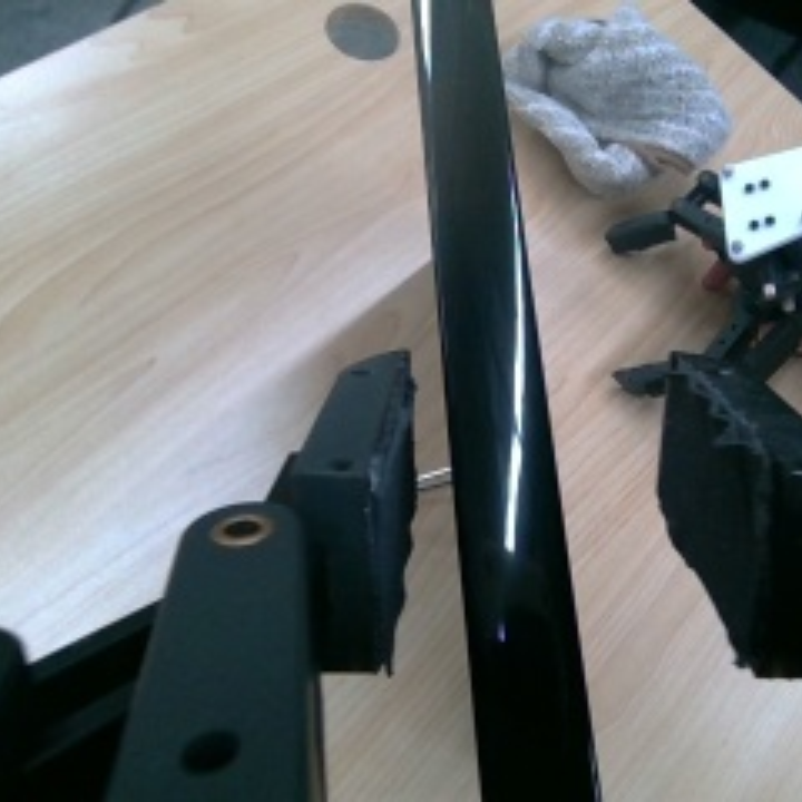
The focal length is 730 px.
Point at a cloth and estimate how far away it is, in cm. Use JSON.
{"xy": [613, 91], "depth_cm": 44.0}
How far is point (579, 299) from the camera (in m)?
0.448
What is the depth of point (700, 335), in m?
0.460
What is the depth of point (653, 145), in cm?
43.6
